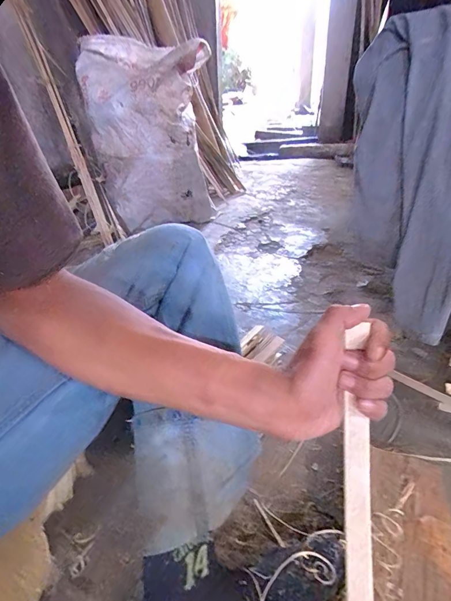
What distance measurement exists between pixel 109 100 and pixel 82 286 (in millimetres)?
1146

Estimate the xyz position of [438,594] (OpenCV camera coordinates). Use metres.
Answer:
(0.215, 0.298, 0.359)

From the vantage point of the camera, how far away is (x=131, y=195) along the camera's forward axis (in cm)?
132.1

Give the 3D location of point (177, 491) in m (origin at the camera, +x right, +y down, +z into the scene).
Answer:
(-0.047, 0.189, 0.350)

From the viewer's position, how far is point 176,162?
1.322 metres

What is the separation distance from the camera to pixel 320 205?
5.723 feet

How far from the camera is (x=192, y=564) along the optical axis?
0.333 m

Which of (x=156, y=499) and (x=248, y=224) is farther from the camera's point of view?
(x=248, y=224)

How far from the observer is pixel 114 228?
1347 millimetres

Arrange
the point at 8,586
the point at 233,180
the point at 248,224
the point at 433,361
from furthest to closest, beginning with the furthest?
the point at 233,180
the point at 248,224
the point at 433,361
the point at 8,586

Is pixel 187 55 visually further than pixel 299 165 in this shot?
No

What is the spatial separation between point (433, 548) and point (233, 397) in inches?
12.85

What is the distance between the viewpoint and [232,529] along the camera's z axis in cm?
46.2

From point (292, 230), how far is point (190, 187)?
0.450 meters

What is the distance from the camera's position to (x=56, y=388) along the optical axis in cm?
33.4

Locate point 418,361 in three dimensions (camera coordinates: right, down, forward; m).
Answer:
(0.405, 0.129, 0.743)

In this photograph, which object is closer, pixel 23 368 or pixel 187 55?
pixel 23 368

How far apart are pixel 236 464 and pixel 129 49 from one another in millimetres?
1444

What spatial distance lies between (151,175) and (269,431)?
122.5 cm

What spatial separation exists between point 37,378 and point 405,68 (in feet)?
2.409

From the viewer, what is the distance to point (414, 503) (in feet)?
1.419

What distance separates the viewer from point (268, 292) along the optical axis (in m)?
1.007

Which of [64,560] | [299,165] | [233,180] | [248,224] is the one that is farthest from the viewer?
[299,165]
